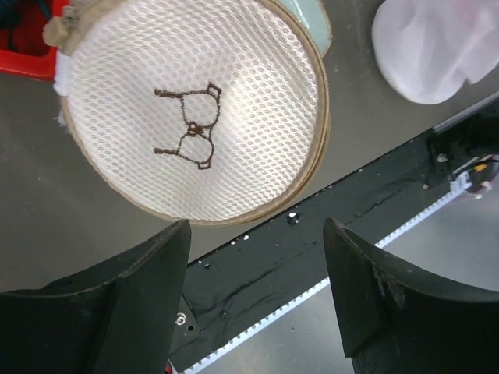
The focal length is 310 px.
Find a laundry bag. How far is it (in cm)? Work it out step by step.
Pixel: (195, 100)
Endpoints: (61, 112), (328, 112)
Apparent size = 328 - 61 = 267 px
True size ≈ 15.8 cm
Depth = focal length × true size / apparent size = 310 × 15.8 / 267 = 18.3 cm
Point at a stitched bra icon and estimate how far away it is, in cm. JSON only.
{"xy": [195, 148], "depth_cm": 19.3}
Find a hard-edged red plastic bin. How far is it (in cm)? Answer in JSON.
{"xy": [32, 60], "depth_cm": 20.1}
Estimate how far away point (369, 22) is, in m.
0.393
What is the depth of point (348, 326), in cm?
10.7
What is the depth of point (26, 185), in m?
0.275
